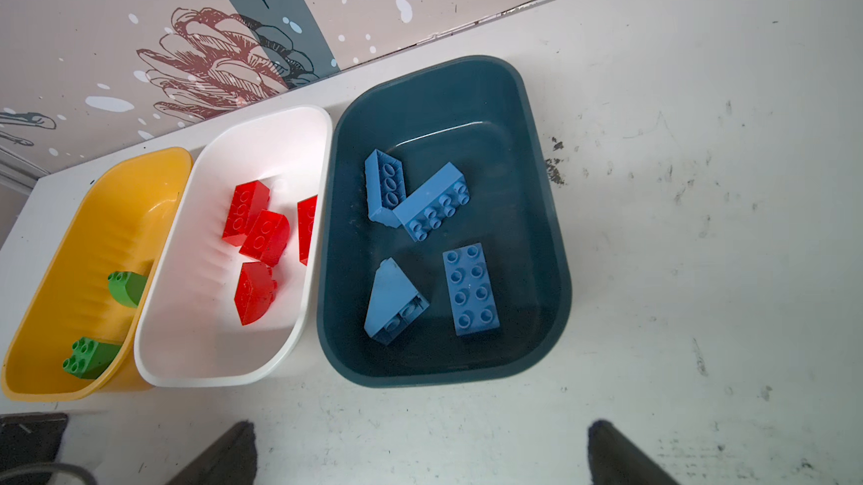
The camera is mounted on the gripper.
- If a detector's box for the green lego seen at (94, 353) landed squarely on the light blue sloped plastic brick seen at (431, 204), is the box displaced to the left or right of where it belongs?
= right
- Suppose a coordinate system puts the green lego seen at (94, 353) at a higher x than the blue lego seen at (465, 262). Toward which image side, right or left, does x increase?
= left
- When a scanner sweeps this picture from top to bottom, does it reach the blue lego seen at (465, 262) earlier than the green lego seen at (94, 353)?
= yes
